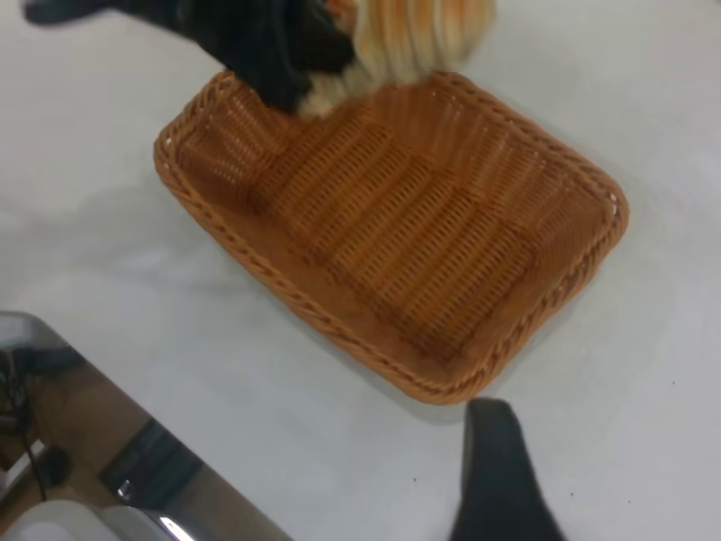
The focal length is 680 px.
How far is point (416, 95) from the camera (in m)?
0.535
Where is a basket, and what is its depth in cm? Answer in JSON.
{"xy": [406, 237], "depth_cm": 54.4}
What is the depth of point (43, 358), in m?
1.457
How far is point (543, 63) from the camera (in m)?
0.604
